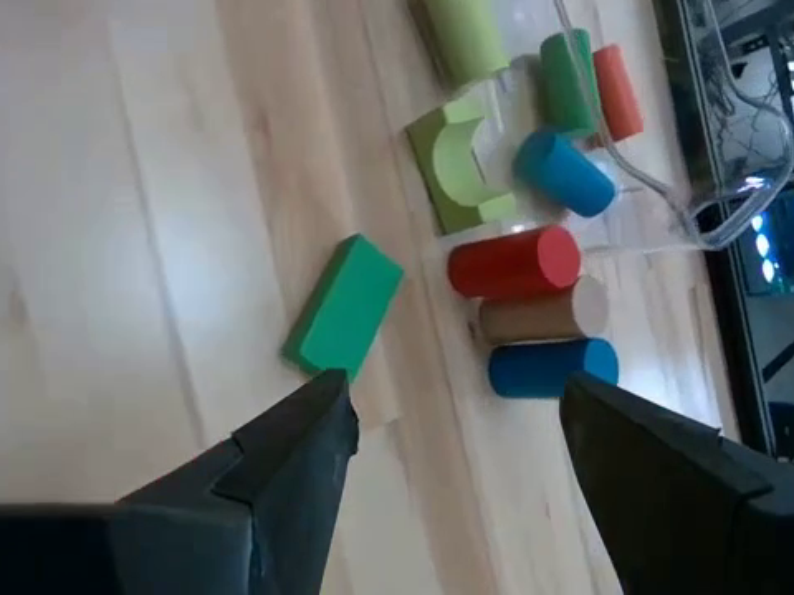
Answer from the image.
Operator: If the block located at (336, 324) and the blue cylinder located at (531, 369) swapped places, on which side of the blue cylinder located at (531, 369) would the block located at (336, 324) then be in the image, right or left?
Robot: right
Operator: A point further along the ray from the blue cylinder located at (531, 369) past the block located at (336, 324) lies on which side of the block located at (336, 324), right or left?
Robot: left
